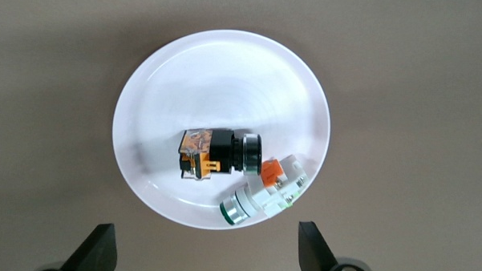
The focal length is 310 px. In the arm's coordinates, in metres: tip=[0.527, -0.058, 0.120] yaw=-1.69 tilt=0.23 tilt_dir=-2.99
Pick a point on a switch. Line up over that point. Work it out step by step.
Switch: at (213, 154)
Going straight down, the gripper lands at: (205, 154)
Error right in the picture ~ 0.006 m
Error up in the picture ~ -0.001 m
Picture right, in the arm's axes = (cos(yaw), sin(yaw)) = (cos(-1.69), sin(-1.69)) = (-0.119, -0.993)
Picture up, in the arm's axes = (-sin(yaw), cos(yaw)) = (0.993, -0.119)
Move = error right * picture right + error up * picture up = 0.006 * (-0.119, -0.993) + (-0.001) * (0.993, -0.119) = (-0.002, -0.006) m
New position = tip + move = (0.527, -0.058) + (-0.002, -0.006) = (0.525, -0.064) m
Distance to move = sqrt((-0.002)**2 + (-0.006)**2) = 0.006 m
Lined up before the move (within 0.02 m)? 0.006 < 0.02, so yes
